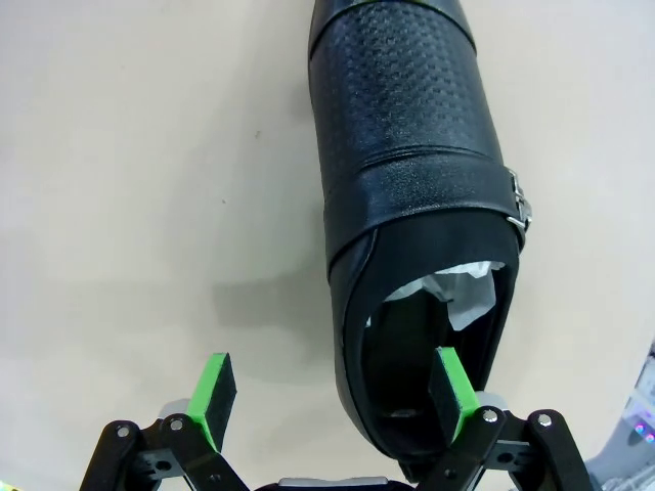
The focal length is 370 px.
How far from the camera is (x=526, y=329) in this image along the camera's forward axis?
0.24 metres

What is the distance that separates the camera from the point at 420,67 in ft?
0.42

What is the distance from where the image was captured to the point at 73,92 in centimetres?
16.3

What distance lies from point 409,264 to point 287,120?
4.40 inches

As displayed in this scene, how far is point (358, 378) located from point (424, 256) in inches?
2.08

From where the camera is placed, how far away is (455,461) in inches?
2.90

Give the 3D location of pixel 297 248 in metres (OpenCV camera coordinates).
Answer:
(-0.017, -0.003, 0.204)

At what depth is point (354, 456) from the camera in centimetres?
25.7

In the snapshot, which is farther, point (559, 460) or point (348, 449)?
point (348, 449)

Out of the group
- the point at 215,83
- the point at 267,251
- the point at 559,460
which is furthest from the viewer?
the point at 267,251

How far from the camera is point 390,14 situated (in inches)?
5.20

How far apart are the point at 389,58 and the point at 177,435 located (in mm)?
146

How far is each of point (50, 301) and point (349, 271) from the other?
0.20 meters

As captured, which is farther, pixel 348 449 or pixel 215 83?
pixel 348 449

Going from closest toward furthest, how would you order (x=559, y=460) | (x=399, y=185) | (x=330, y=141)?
(x=559, y=460)
(x=399, y=185)
(x=330, y=141)

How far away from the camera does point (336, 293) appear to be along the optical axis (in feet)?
0.44

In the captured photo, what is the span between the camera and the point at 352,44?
5.36 inches

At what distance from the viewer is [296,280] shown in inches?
8.26

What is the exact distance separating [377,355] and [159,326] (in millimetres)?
132

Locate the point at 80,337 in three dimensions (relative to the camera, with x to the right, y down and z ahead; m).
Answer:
(-0.165, 0.056, 0.206)

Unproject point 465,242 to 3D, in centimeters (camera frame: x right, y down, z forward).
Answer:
(4.3, -0.3, 11.2)

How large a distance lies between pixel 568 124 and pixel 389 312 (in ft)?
0.57

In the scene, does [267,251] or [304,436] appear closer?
[267,251]
